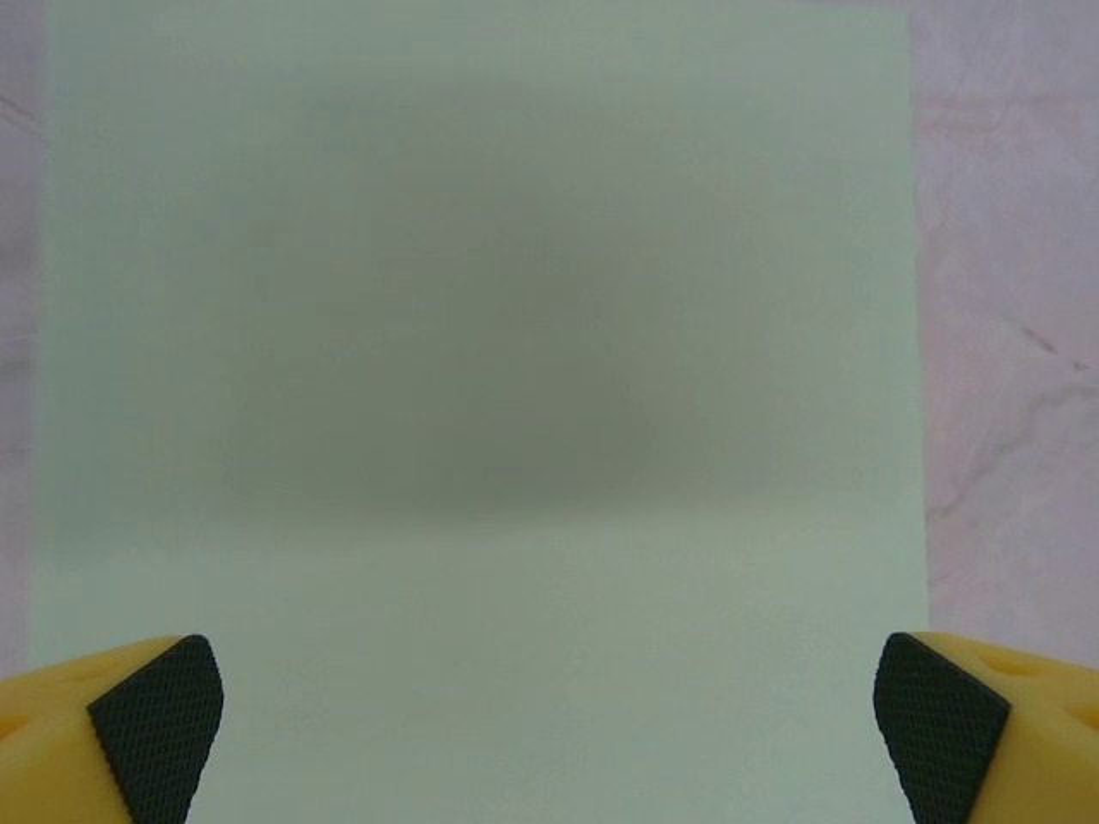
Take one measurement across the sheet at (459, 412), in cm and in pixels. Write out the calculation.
Real size ≈ 18.9 cm
Edges: (38, 412), (917, 412)
Size in pixels = 917 - 38 = 879 px
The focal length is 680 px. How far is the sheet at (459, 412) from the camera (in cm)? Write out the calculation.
Distance from the camera = focal length · real size / size in pixels = 680 · 18.9 / 879 = 14.6 cm
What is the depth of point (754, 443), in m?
0.150
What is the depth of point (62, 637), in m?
0.133
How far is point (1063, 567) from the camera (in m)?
0.156
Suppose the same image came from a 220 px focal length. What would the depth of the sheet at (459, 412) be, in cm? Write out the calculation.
Distance from the camera = focal length · real size / size in pixels = 220 · 18.9 / 879 = 4.7 cm
